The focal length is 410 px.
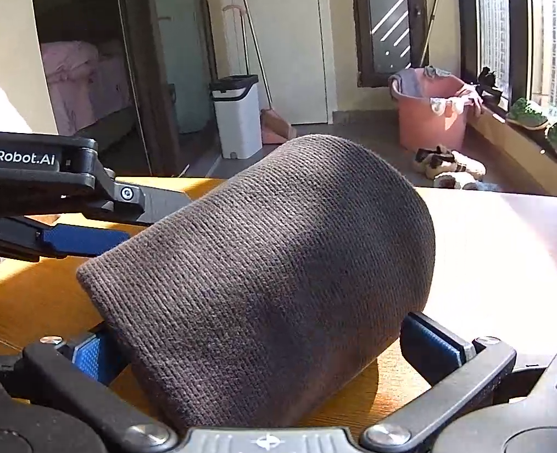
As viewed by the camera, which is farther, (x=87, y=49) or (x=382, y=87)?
(x=382, y=87)

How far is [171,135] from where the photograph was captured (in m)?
1.67

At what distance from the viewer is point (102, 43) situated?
192.3 cm

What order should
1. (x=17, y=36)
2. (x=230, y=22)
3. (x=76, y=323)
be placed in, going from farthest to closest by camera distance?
(x=230, y=22)
(x=17, y=36)
(x=76, y=323)

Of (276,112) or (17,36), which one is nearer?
(17,36)

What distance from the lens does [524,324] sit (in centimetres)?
22.1

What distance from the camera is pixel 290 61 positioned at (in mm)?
2332

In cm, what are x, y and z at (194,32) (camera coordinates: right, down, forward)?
(-49.2, -113.7, 219.0)

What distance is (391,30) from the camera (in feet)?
7.37

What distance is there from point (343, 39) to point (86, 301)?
2.40 m

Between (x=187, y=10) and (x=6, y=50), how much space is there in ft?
5.63

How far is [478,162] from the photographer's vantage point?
1605mm

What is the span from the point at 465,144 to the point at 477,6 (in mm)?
911

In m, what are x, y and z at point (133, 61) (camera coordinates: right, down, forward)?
(-0.577, -0.654, 1.474)

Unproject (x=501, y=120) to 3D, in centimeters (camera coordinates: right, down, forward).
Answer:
(104.3, -49.0, 167.5)

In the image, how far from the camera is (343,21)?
88.24 inches

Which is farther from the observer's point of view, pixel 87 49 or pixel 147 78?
pixel 87 49

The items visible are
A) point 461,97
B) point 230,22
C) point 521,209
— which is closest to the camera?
point 521,209

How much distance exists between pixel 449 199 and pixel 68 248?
318mm

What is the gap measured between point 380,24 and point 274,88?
2.546 ft

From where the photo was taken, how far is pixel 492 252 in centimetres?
28.7

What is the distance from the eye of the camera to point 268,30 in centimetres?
224.7

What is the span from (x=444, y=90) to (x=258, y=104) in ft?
3.35
